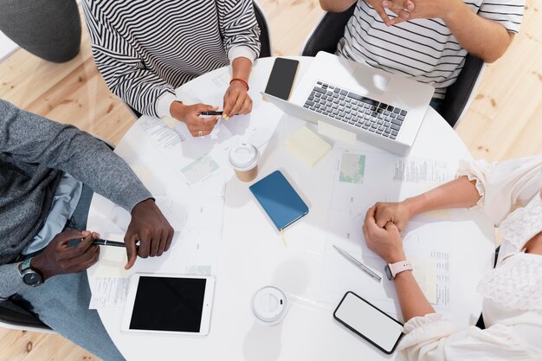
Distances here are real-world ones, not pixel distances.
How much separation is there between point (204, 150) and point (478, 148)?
1.48 m

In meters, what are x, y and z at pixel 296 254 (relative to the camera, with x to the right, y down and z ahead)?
(0.07, 0.20, 1.09)

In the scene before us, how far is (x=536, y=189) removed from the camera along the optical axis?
1039 millimetres

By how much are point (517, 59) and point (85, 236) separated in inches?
91.5

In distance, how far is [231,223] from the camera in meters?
1.14

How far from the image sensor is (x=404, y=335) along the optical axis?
0.97m

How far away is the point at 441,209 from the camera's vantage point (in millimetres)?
1121

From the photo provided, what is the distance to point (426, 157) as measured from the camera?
3.93ft

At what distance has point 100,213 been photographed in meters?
1.19

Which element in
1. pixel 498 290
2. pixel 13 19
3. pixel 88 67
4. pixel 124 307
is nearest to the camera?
pixel 498 290

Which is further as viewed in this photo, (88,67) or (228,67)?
(88,67)

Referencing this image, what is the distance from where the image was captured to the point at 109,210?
1194 mm

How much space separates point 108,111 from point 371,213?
171 cm

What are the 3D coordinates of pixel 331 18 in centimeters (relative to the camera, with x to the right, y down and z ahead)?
(21, -57, 147)

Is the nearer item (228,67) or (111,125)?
(228,67)

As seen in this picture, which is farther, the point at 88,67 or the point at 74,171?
the point at 88,67

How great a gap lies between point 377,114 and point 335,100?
4.9 inches

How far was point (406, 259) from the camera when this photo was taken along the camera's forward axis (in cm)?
105

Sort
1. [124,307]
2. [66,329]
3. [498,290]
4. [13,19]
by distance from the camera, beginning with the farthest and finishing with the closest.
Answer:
[13,19] > [66,329] > [124,307] > [498,290]

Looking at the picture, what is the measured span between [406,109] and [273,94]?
38cm

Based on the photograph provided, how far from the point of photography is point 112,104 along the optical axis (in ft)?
7.49

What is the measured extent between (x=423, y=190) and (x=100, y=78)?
1939 mm

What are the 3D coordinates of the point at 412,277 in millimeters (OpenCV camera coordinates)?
(344, 235, 1007)
